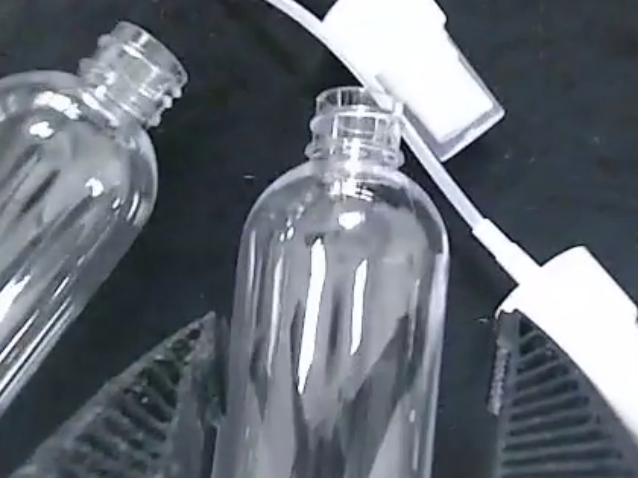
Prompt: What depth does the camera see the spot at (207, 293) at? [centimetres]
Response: 16.7 cm.

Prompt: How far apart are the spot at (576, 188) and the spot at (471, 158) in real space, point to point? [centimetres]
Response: 2.6 cm.

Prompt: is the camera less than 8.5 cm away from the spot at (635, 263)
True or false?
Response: False.

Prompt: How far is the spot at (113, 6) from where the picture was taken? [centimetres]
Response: 16.9 cm.

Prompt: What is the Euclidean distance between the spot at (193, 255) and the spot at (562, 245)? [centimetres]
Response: 8.9 cm.

